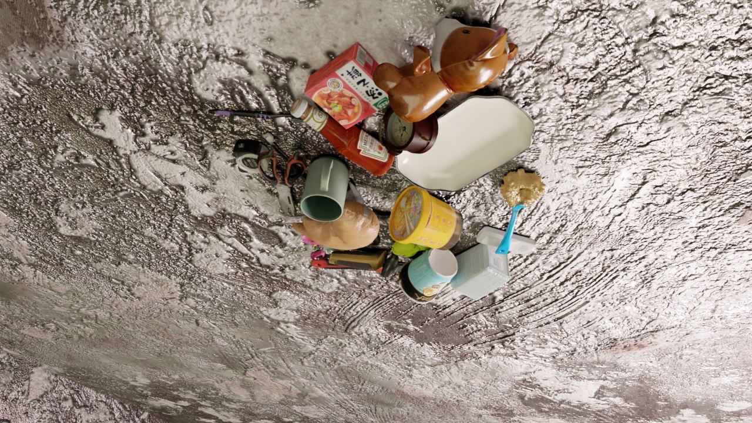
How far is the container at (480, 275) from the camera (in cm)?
124.5
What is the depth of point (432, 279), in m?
1.192
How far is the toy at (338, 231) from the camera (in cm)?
116.7
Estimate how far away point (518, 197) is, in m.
1.076
